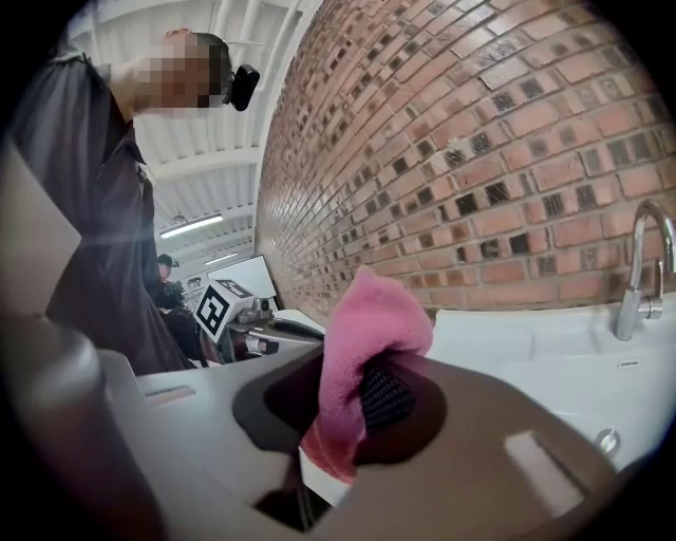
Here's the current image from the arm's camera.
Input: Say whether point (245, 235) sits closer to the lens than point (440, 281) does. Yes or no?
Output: No.
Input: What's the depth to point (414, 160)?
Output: 38.7 cm.
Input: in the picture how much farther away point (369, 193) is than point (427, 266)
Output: By about 9.7 cm.
